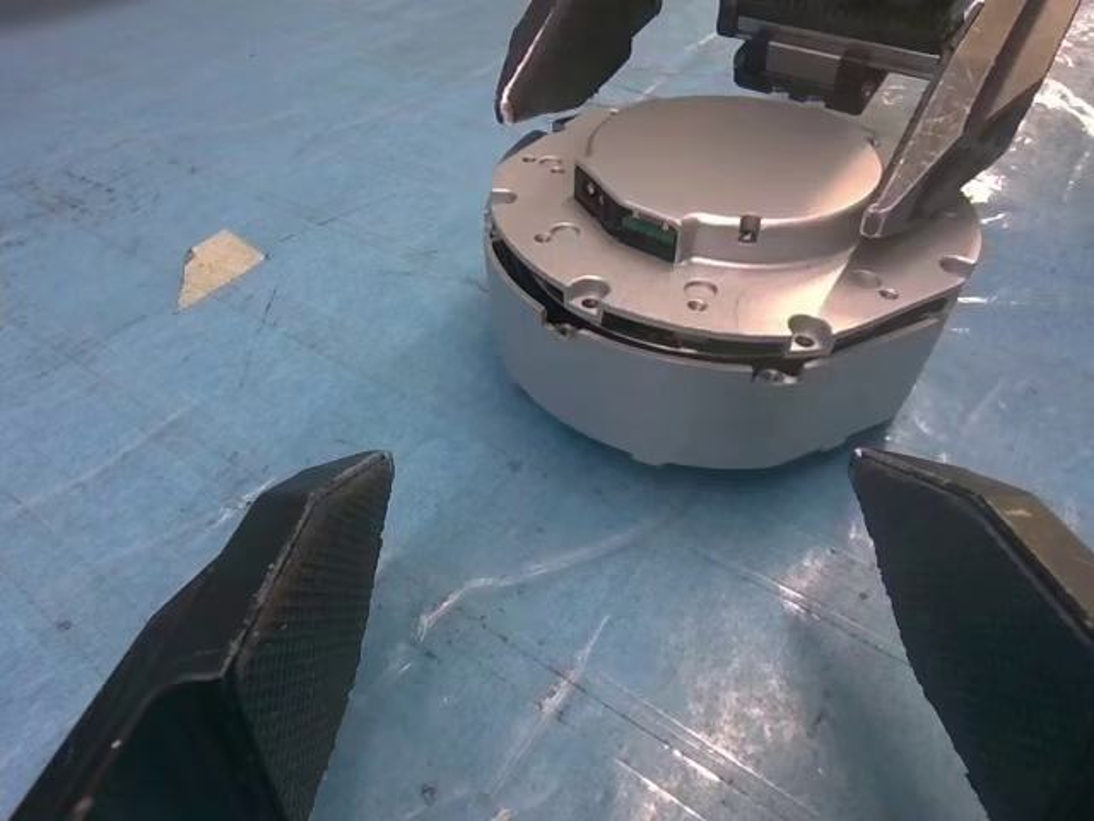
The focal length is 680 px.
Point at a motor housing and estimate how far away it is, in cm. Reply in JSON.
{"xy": [718, 368], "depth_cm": 10.4}
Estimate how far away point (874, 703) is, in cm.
10.4
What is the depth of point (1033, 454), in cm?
14.0
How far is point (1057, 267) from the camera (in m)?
0.184
